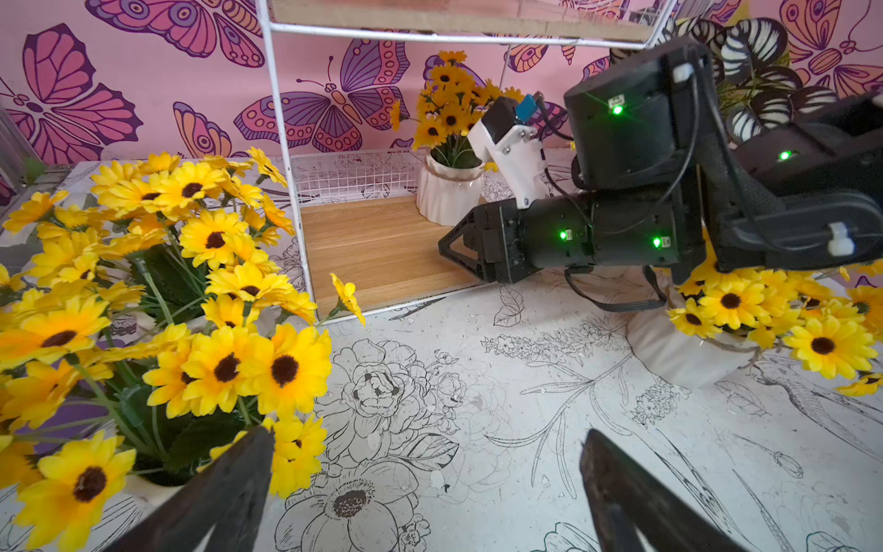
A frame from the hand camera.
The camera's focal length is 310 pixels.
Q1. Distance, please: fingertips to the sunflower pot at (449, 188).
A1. 35 centimetres

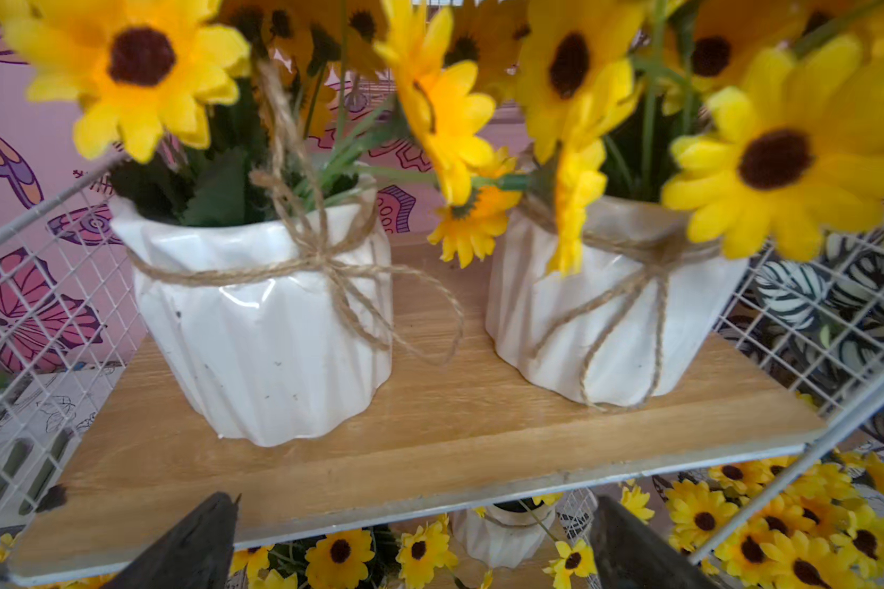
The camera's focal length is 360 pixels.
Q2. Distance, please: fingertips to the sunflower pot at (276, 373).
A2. 6 centimetres

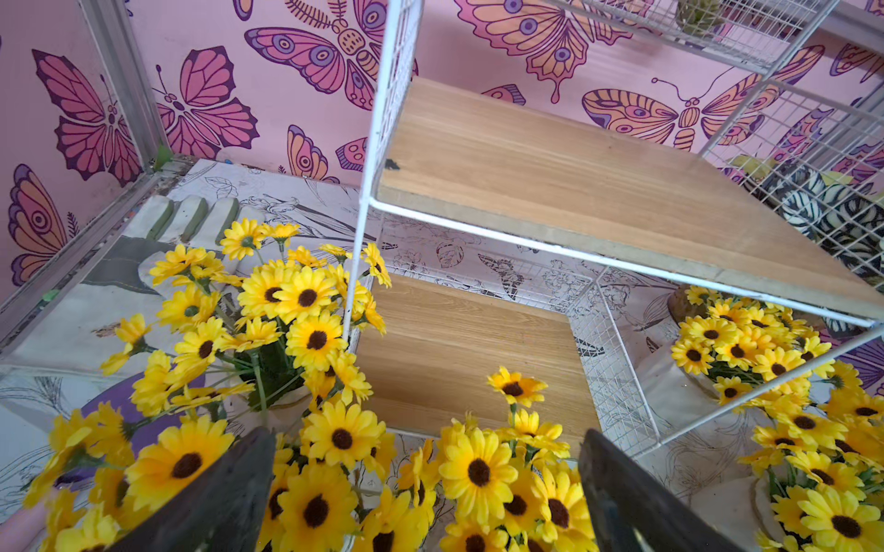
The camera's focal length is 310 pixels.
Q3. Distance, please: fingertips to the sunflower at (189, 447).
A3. 12 centimetres

